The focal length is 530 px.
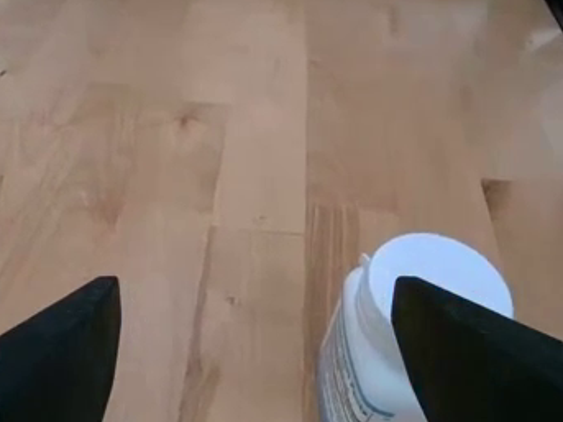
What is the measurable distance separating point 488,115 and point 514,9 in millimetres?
146

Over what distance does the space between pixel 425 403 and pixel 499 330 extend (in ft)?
0.07

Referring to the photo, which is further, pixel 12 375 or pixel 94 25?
pixel 94 25

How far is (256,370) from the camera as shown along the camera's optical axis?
217 millimetres

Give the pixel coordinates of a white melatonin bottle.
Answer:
[394, 348]

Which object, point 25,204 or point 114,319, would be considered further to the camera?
point 25,204

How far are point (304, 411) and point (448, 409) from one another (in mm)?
128

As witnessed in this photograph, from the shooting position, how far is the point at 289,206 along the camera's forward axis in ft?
0.91

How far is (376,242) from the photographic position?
269 millimetres

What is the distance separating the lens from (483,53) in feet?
1.29

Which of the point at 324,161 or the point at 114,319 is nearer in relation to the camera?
the point at 114,319

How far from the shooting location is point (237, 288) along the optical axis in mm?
241

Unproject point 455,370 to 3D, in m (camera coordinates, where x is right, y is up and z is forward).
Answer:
(0.027, -0.025, 0.088)

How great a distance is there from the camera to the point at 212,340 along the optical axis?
222 millimetres

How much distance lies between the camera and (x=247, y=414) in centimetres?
20.4

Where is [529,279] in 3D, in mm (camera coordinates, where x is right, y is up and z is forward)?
(113, -32, 264)

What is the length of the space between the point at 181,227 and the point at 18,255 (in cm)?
7.9

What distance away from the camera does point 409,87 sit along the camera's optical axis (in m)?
0.36
